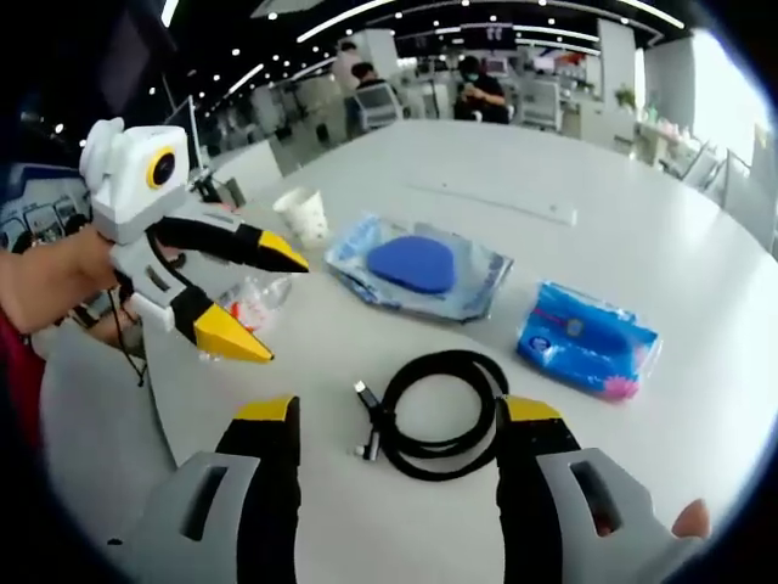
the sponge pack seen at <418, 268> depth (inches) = 11
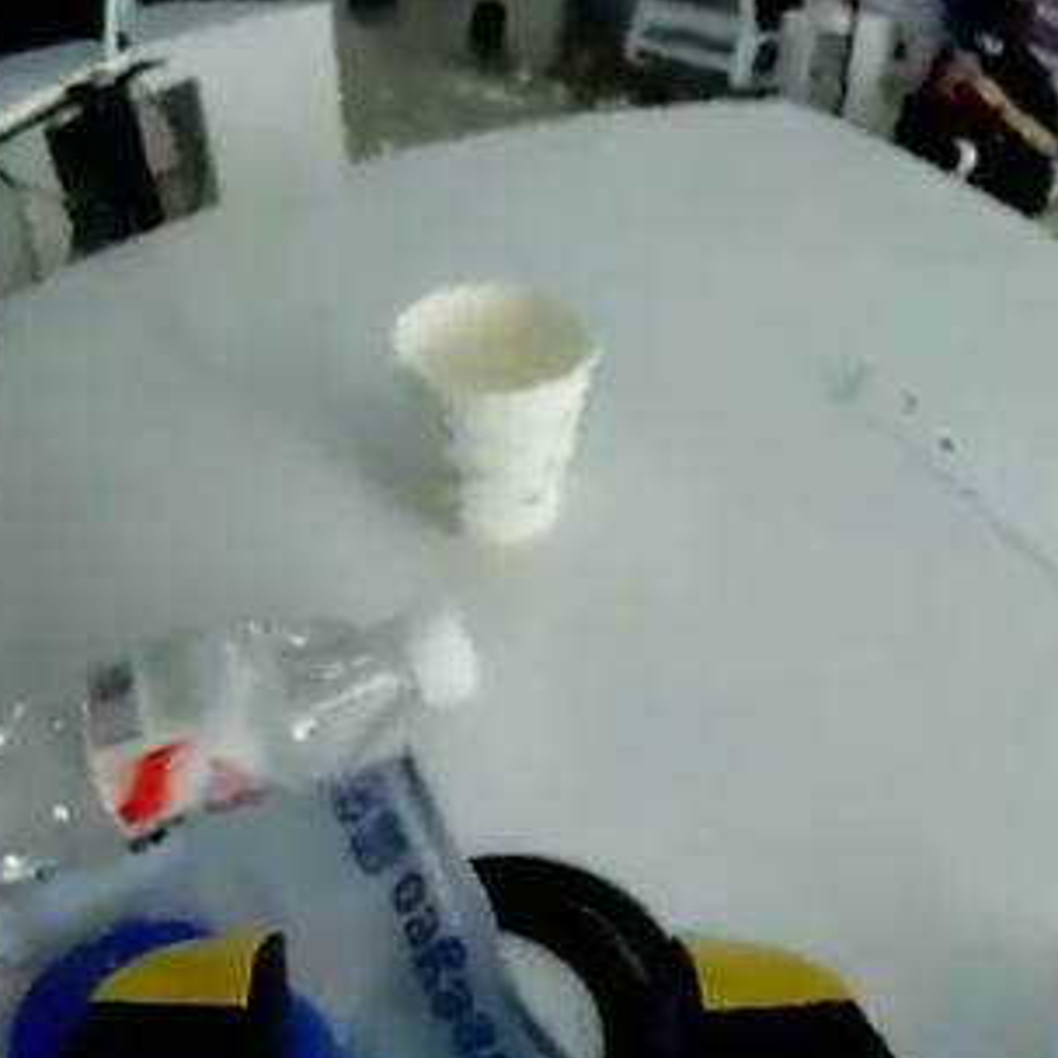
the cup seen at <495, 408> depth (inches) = 9
